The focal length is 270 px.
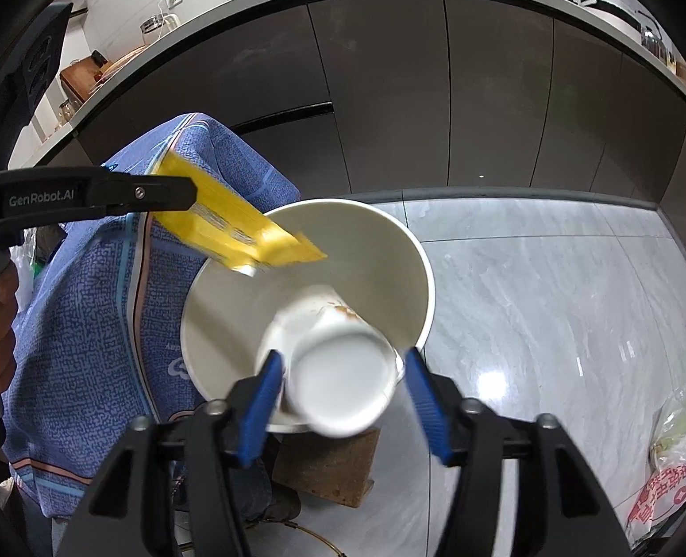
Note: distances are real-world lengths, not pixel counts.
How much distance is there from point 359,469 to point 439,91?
860mm

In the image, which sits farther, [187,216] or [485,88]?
[485,88]

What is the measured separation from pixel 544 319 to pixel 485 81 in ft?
2.22

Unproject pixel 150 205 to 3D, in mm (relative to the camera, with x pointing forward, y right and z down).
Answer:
(102, -91, -35)

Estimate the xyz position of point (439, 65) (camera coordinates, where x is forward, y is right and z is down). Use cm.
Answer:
(52.1, 25.1, -56.5)

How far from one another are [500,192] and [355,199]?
1.791 feet

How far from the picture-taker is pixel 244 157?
1.037 feet

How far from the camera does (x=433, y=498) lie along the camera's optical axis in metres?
0.41

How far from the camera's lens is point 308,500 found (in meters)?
0.45

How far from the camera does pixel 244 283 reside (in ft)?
0.87

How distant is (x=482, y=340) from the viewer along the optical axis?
598 millimetres

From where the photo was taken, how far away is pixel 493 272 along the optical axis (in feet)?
2.29

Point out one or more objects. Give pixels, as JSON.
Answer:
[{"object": "paper cup", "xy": [336, 371]}]

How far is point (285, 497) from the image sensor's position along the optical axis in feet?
1.32

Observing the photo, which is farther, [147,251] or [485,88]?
[485,88]

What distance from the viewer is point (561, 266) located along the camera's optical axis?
25.78 inches

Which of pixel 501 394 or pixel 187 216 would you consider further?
pixel 501 394

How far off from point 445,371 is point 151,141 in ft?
2.31
